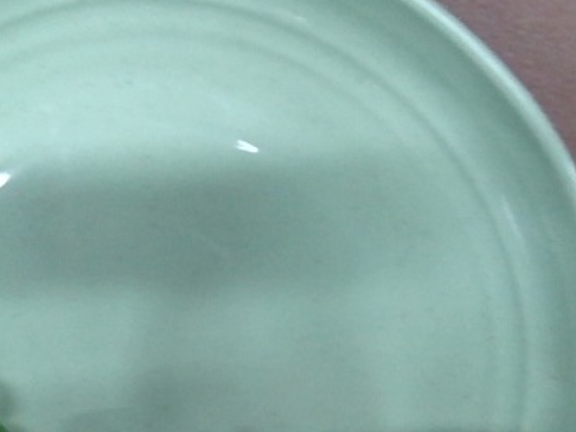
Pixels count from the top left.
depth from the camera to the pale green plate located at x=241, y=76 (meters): 0.14
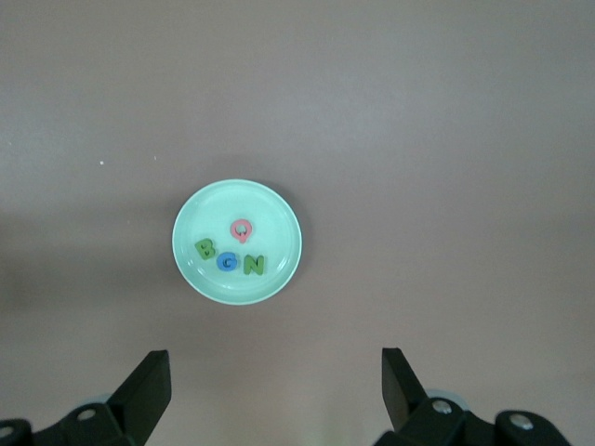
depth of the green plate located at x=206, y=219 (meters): 0.56
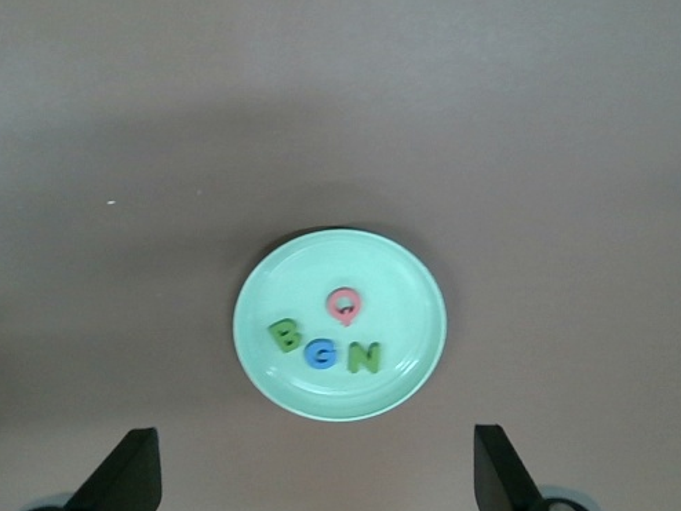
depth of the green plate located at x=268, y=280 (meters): 0.51
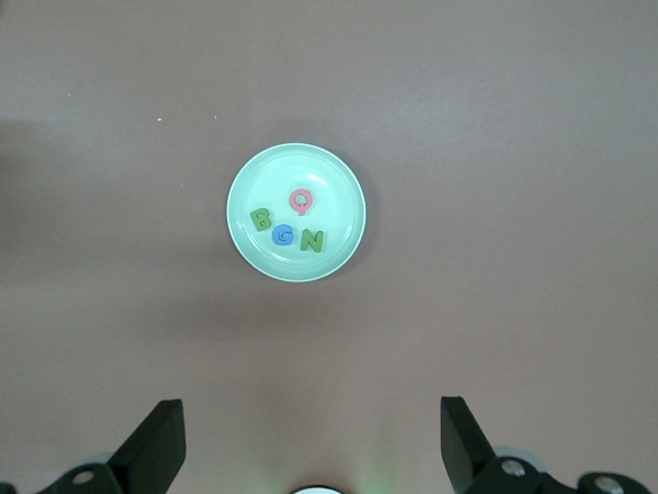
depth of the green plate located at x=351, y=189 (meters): 0.62
